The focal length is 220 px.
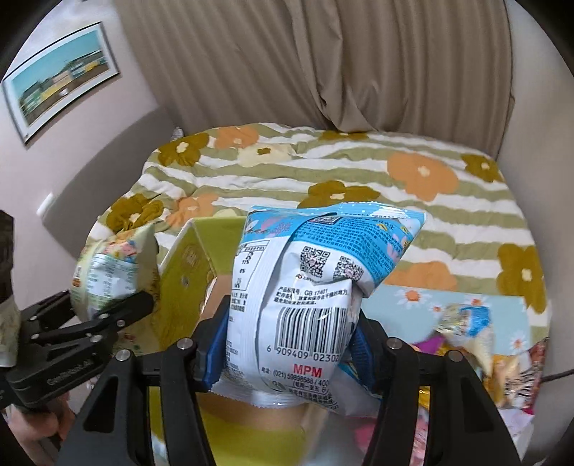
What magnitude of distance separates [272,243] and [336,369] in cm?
6.2

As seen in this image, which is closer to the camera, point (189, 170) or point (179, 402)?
point (179, 402)

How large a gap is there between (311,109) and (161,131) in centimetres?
87.6

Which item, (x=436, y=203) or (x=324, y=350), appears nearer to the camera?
(x=324, y=350)

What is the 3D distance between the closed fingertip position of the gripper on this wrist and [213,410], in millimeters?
224

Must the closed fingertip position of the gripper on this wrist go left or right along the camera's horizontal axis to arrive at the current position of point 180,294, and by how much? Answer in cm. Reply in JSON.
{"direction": "left", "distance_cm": 15.4}

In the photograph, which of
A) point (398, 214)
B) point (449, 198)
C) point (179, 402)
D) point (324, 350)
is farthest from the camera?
point (449, 198)

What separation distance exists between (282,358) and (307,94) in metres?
1.133

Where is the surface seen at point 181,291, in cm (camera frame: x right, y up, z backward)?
(-15.1, -6.8, -28.5)

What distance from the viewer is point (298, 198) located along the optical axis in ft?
2.322

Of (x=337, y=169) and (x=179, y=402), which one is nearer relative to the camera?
(x=179, y=402)

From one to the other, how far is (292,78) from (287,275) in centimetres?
111.3

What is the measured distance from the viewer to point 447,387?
47 mm

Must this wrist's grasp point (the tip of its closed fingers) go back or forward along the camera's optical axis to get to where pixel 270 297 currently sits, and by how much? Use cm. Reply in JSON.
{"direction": "back", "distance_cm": 4.3}

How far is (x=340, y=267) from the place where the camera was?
0.084 m

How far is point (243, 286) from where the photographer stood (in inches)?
3.62

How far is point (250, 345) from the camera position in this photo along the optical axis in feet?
0.264

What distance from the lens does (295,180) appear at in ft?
2.494

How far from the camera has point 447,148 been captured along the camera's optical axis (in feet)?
2.375

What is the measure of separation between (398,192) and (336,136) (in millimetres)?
421

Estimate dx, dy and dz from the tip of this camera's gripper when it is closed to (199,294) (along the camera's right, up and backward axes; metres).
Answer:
(-0.139, -0.043, -0.191)

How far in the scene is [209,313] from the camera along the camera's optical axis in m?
0.317

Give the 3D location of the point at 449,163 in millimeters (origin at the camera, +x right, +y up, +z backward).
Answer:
(636, 314, -645)

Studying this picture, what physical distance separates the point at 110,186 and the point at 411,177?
132.5 centimetres

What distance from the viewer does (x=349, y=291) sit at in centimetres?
8.1

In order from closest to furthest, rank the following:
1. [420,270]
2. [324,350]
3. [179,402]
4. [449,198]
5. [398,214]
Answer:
1. [179,402]
2. [324,350]
3. [398,214]
4. [420,270]
5. [449,198]

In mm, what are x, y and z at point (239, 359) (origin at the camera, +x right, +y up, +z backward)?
(-20, -48, -82)
